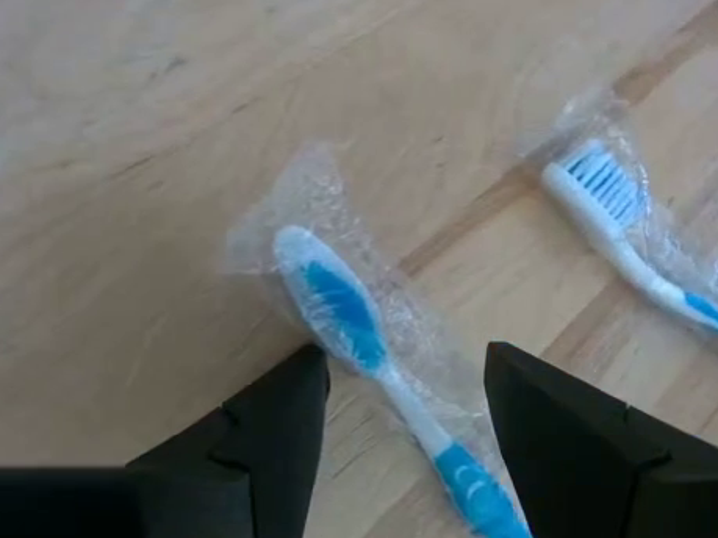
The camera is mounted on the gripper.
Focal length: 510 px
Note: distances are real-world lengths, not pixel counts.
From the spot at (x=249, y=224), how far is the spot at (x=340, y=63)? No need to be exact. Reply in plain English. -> The estimated distance from the spot at (x=340, y=63) to the spot at (x=249, y=224) is 0.04 m.
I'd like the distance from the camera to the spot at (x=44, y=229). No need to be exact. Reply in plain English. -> From the lens, the spot at (x=44, y=229) is about 0.08 m away.
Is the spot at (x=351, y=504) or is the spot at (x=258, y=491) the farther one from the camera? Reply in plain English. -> Of the spot at (x=351, y=504) and the spot at (x=258, y=491), the more remote from the camera is the spot at (x=351, y=504).
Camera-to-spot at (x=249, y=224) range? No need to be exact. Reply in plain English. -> From the viewpoint of this photo, the spot at (x=249, y=224) is 0.09 m away.
